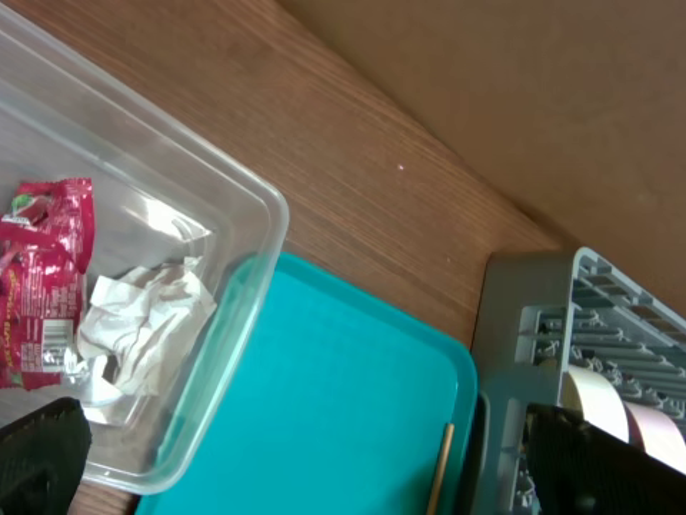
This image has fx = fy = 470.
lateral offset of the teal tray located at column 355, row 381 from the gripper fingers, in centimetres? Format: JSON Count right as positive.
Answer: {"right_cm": 4.2}
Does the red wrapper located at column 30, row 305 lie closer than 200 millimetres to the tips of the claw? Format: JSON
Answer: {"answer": false}
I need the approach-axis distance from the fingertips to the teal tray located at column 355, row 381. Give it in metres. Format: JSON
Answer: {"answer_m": 0.265}
